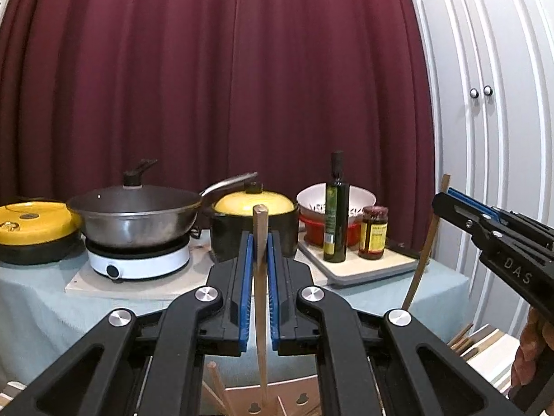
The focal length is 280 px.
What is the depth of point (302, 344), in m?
0.066
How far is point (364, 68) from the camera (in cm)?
100.1
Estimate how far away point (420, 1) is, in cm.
96.9
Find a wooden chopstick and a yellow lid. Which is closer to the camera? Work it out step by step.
Wooden chopstick: pixel (447, 178), depth ≈ 17.7 cm
Yellow lid: pixel (238, 204), depth ≈ 61.2 cm
Comparison: 17.7 < 61.2
Answer: wooden chopstick
